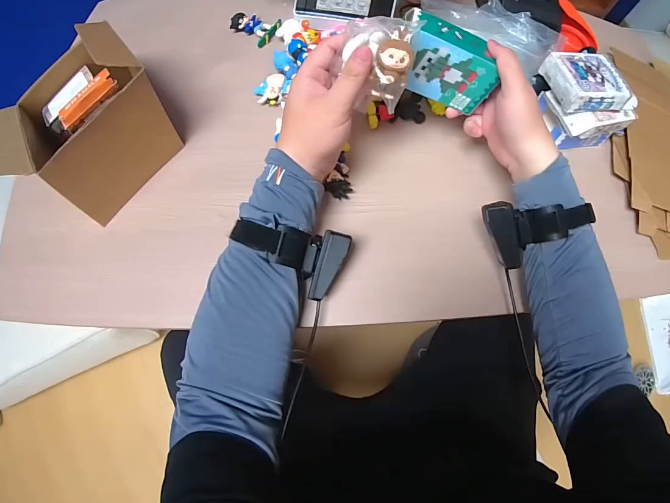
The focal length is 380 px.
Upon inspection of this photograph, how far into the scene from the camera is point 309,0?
48.1cm

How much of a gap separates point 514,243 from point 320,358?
90.2cm

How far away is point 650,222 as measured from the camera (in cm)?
41.5

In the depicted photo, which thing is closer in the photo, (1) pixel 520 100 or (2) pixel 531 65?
(1) pixel 520 100

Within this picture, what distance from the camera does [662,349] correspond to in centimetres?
108.4

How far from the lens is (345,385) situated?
1.313 meters

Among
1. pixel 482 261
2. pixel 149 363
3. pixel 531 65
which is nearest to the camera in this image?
pixel 482 261

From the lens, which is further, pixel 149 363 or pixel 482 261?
pixel 149 363

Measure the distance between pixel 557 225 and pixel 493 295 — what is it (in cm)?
12.2

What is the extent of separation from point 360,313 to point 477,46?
0.309 metres

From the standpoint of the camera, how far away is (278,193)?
13.19 inches

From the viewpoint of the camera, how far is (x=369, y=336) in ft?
3.928

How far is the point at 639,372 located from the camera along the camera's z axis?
107.5 centimetres

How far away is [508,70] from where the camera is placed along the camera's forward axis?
305 mm

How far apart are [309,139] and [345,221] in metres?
0.131

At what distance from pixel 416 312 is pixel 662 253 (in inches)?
16.83

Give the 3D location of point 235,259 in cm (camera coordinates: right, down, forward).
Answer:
(-9.2, 0.7, 33.4)

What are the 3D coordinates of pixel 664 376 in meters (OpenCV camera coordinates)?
(1.340, 0.539, 1.043)

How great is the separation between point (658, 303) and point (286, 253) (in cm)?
161.9

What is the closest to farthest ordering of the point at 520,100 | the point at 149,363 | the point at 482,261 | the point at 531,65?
the point at 520,100 → the point at 482,261 → the point at 531,65 → the point at 149,363

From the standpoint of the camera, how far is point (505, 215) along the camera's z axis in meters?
0.352

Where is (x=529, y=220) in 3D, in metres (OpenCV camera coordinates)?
(0.195, -0.033, 0.342)
